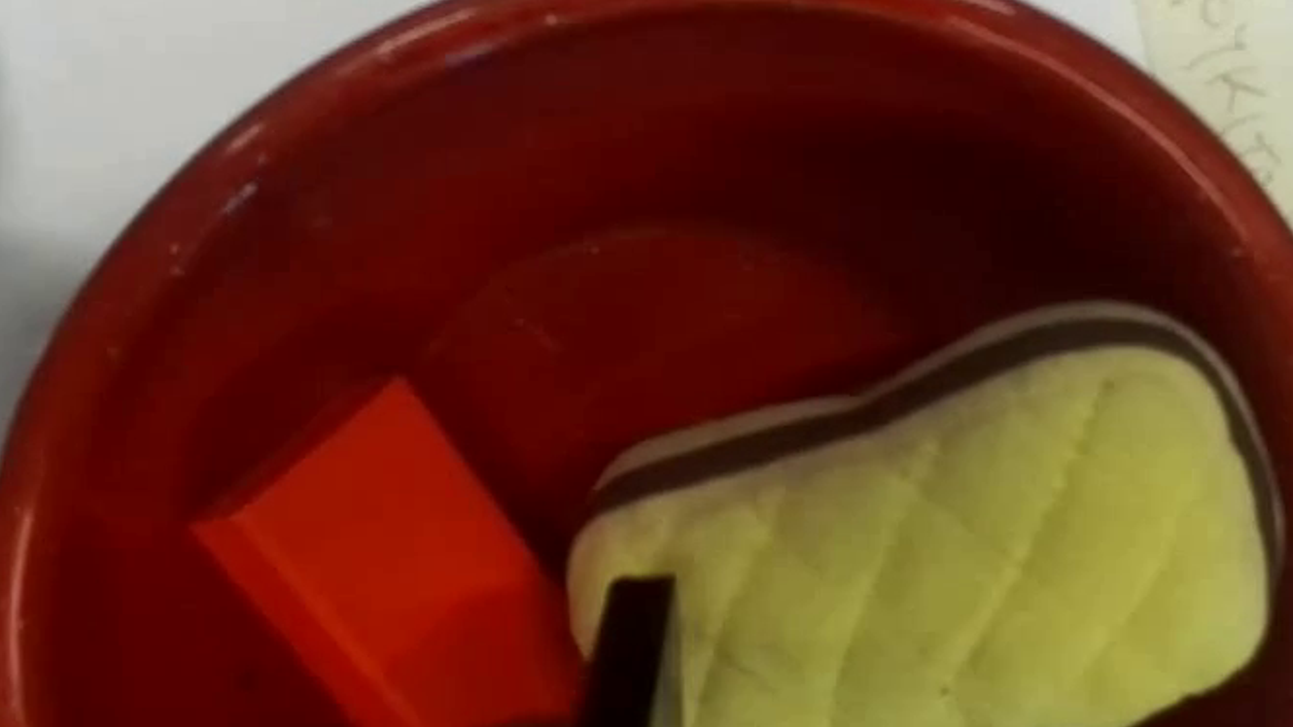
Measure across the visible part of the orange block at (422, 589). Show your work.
True size: about 3.1 cm
Edges: (308, 673), (512, 524)
Apparent size = sqrt((512 - 308)^2 + (673 - 524)^2) = 253 px
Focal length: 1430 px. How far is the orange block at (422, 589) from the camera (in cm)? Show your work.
Distance = focal length * true size / apparent size = 1430 * 3.1 / 253 = 17.5 cm
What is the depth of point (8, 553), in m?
0.14
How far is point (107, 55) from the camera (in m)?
0.18
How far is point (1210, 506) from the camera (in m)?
0.16
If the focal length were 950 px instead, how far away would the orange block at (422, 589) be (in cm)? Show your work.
Distance = focal length * true size / apparent size = 950 * 3.1 / 253 = 11.6 cm
